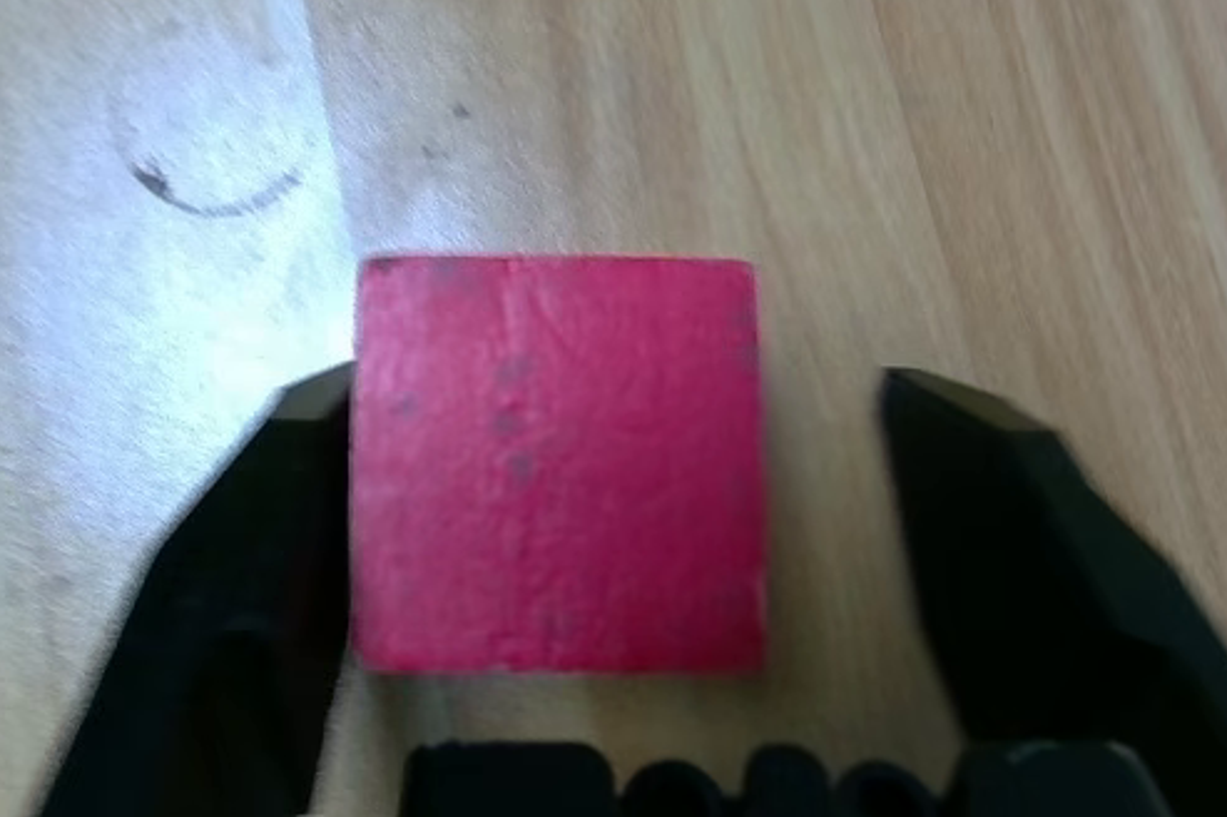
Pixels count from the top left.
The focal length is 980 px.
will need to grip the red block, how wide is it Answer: 0.040 m
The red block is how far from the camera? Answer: 0.096 m
